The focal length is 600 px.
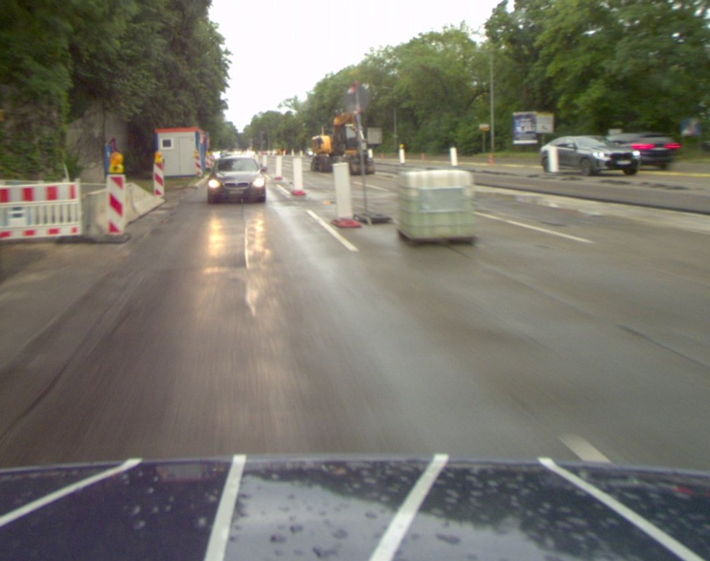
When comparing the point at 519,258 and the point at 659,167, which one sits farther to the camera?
the point at 659,167

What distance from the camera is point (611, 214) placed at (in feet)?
49.9

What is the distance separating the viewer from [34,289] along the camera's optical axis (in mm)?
7086

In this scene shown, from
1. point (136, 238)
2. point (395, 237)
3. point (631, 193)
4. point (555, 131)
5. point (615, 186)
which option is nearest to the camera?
point (136, 238)

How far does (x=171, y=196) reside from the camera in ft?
70.8

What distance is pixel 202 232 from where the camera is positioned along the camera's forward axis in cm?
1206

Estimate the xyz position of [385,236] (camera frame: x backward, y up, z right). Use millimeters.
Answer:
(-11993, 889, 503)

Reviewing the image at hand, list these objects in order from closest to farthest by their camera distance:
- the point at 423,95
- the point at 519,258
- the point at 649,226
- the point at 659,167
1. the point at 519,258
2. the point at 649,226
3. the point at 659,167
4. the point at 423,95

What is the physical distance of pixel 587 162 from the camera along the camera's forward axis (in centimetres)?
2636

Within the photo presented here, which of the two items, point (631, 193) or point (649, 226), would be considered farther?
point (631, 193)

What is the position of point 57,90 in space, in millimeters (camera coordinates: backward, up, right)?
(-14264, 4955, -7984)

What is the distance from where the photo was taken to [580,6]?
4182cm

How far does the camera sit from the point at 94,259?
9057 mm

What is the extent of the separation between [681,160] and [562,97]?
29.9 metres

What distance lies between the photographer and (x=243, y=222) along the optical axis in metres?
14.3

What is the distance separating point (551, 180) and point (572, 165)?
2.71 meters

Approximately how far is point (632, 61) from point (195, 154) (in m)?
27.6

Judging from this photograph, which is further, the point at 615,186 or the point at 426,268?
the point at 615,186

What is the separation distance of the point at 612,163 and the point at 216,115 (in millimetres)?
57691

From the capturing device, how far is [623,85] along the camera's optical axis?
4405 centimetres

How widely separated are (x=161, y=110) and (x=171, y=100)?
3.33 ft

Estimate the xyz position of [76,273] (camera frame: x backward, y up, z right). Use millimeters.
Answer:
(-7947, 43, -3918)

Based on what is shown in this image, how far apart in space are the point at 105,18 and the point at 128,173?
751 inches
